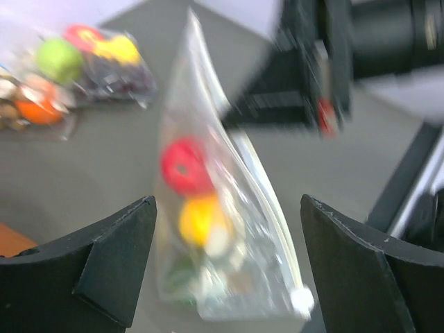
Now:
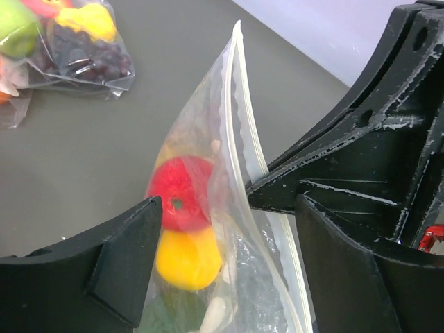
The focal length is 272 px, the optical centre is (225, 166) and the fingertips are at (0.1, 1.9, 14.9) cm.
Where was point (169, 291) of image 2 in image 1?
[193, 251]
